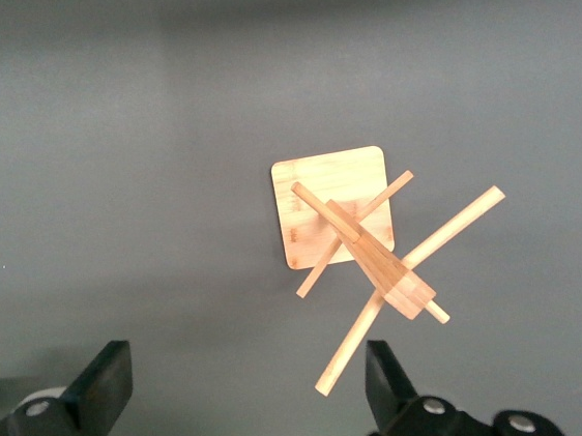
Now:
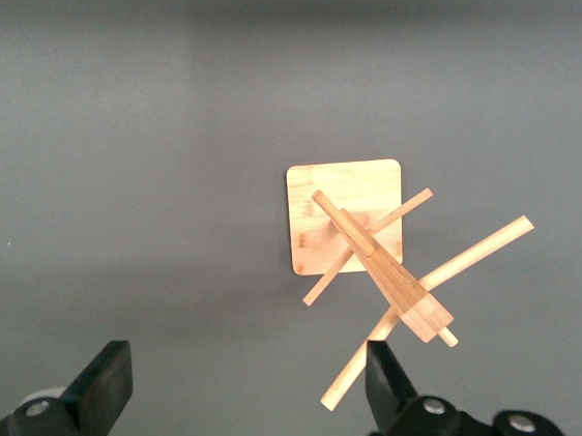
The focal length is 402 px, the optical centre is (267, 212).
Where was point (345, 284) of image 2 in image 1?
[337, 274]
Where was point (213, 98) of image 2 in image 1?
[192, 103]
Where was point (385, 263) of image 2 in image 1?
[370, 247]
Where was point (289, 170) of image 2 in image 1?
[273, 166]
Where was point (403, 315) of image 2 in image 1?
[386, 295]
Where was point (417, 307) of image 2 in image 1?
[399, 285]
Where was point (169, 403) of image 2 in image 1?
[178, 409]
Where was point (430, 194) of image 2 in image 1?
[411, 175]
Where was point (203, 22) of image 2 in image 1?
[174, 29]
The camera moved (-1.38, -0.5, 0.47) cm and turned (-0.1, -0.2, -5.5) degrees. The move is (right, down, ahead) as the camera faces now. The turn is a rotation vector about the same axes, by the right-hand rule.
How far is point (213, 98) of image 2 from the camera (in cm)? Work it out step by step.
Match in image 1: (192, 103)
Lens distortion: small
With the camera's turn undone = (192, 103) rotated by (0.1, 0.2, 5.5) degrees = (204, 96)
Shift in x = 204 - 213 = -9 px, too small to triangulate
Estimated depth ≈ 56.2 cm
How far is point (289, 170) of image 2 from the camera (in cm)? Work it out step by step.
Match in image 1: (273, 166)
Lens distortion: small
With the camera's turn undone = (273, 166) rotated by (0.1, 0.2, 5.5) degrees = (279, 166)
Shift in x = 279 - 289 = -10 px
Pixels from centre = 279 - 267 = 12 px
Depth = (focal length · move right - pixels from centre · move ahead) / shift = (402 · (-1.38) - 12 · 0.47) / (-10) = (-554.76 - 5.64) / (-10) = -560.4 / (-10) = 56.0 cm
